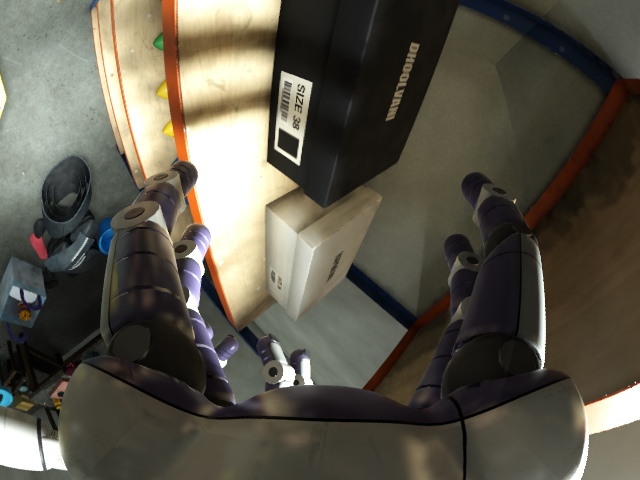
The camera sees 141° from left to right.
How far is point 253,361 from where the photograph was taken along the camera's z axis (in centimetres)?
245.7

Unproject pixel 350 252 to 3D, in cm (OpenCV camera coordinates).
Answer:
(7.0, 2.9, 59.1)

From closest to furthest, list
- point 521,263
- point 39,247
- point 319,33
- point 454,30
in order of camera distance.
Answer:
1. point 521,263
2. point 319,33
3. point 454,30
4. point 39,247

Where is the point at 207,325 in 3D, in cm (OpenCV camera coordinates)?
(-15.2, 11.5, 31.4)

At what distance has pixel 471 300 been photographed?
0.263 ft

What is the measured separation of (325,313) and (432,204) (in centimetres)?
89.4

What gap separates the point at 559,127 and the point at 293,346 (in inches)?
89.13

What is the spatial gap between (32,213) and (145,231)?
1823mm

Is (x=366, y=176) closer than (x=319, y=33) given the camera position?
No

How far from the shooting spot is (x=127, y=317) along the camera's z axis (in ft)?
0.181

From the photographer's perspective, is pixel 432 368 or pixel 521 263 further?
pixel 432 368

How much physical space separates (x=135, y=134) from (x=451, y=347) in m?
0.742

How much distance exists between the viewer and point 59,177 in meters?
0.921

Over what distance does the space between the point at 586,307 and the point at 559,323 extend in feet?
0.122

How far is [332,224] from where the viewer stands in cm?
42.4

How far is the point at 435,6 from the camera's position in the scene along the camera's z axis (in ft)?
0.609

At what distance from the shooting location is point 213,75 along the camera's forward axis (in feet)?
0.685

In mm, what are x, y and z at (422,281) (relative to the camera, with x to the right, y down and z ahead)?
(305, 123, 724)

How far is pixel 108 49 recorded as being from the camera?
50.3 cm

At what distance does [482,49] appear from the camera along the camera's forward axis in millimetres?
311

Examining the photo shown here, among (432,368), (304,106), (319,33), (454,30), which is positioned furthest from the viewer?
(454,30)

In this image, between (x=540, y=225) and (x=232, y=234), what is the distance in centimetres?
57.7

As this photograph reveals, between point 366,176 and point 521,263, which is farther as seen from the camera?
point 366,176
